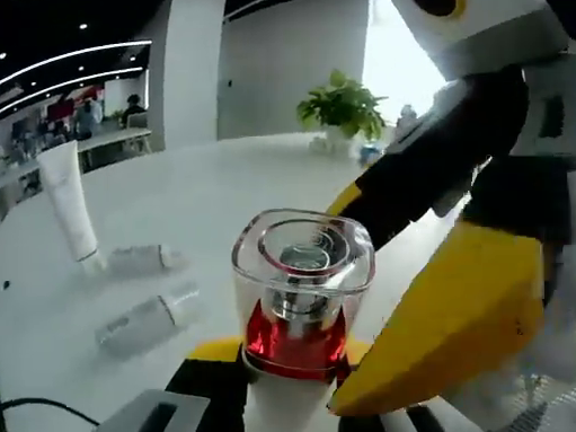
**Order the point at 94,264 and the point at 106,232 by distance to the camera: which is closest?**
point at 94,264

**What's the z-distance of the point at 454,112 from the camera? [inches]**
3.4

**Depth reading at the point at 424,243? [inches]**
15.6

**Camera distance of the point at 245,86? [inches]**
100.0

